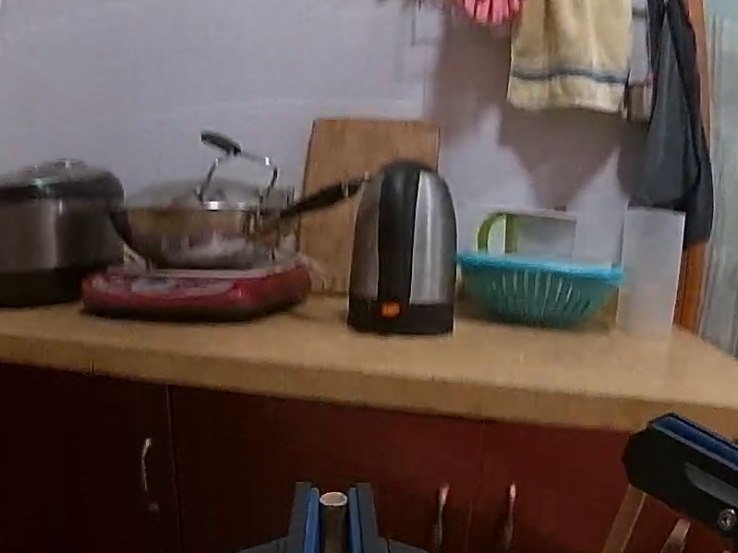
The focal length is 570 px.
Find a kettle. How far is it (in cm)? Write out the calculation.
Location: (403, 271)
Edge pixels: (353, 245), (455, 249)
Size in the image = sqrt((455 - 353)^2 + (249 - 245)^2) = 102 px
Actual size ≈ 13.6 cm
Depth = focal length * actual size / size in the image = 570 * 13.6 / 102 = 76.0 cm
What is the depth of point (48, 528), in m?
0.757
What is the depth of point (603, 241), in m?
1.019
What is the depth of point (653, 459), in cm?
13.6
